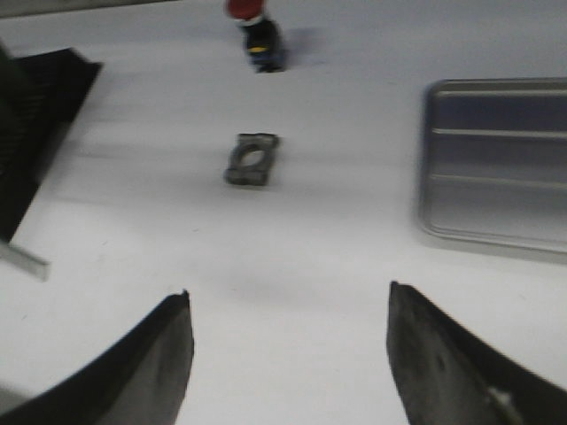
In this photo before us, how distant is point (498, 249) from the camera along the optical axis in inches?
12.19

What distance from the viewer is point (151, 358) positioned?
0.086m

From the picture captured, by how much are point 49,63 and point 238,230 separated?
335 mm

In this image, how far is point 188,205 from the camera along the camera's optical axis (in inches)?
16.00

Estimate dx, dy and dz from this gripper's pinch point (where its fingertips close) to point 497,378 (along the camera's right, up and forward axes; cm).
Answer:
(3.2, 0.3, -4.5)

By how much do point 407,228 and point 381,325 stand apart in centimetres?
7.7

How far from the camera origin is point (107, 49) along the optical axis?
56.2 centimetres

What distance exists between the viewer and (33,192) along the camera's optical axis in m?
0.471

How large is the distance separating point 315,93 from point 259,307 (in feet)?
0.703

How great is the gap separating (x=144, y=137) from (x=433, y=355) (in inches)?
16.96

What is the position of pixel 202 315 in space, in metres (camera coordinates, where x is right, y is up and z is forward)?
(-0.063, -0.090, 0.349)

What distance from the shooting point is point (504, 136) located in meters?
0.347

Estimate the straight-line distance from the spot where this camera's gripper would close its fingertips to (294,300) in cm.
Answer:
22.1

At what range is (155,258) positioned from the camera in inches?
15.31

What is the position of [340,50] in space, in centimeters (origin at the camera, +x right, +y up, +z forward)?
(6.1, 15.4, 44.5)

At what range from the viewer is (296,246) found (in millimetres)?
355

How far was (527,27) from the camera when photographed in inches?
15.45

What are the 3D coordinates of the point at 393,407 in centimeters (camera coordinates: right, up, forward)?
(7.2, -13.1, 28.1)

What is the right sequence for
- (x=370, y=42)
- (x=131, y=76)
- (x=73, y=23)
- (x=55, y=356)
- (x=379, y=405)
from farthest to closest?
1. (x=73, y=23)
2. (x=131, y=76)
3. (x=370, y=42)
4. (x=55, y=356)
5. (x=379, y=405)

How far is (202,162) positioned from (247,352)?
0.190 meters

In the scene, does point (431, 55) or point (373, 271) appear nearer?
point (373, 271)

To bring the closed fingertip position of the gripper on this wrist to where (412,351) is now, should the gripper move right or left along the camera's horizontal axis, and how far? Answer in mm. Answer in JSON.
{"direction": "right", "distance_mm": 26}

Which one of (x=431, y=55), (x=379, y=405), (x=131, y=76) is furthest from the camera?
(x=131, y=76)

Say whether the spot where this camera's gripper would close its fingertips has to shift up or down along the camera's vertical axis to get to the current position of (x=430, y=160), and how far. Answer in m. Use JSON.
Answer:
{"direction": "up", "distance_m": 0.066}

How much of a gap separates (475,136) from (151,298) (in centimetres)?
29.9

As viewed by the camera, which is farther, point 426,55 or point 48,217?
point 48,217

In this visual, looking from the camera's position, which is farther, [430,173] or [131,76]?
[131,76]
